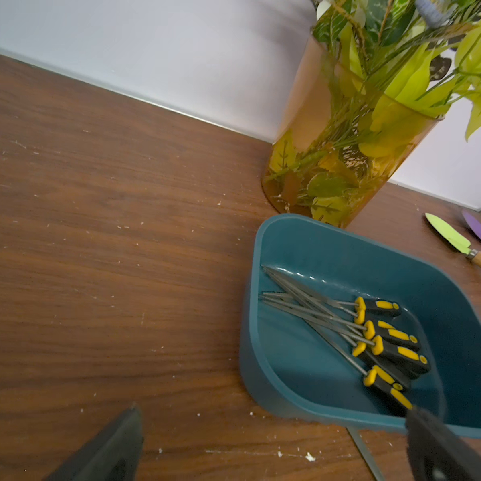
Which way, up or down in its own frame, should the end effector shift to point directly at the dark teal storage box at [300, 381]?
down

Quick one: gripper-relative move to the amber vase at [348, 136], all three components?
right: 8.3 cm / up: 6.9 cm / forward: 24.8 cm

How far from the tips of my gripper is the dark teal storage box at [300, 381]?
14.7 cm

